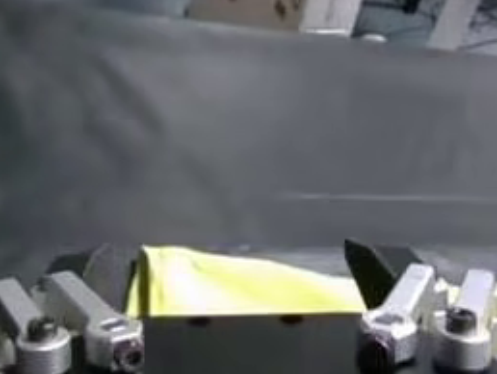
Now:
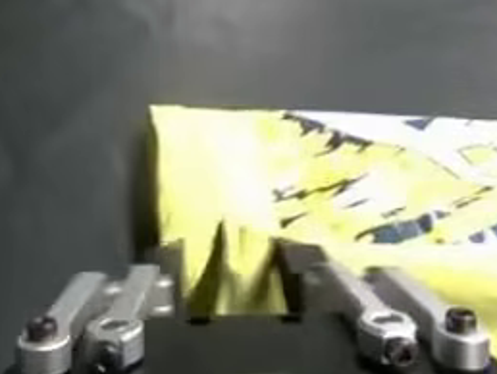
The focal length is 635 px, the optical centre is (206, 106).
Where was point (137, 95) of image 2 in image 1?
out of view
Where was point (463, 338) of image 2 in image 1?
on the gripper
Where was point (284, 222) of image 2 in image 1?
out of view
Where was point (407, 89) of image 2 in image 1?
out of view
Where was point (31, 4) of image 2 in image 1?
out of view
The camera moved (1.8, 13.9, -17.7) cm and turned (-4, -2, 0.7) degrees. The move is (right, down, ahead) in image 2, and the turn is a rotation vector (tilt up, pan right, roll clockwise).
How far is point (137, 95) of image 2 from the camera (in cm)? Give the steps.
Same point in image 1: out of view, so can't triangulate
Estimated depth ≈ 33.7 cm
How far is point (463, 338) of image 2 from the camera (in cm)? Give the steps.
Same point in image 1: it moves with the camera, so can't triangulate
Estimated depth ≈ 15.4 cm
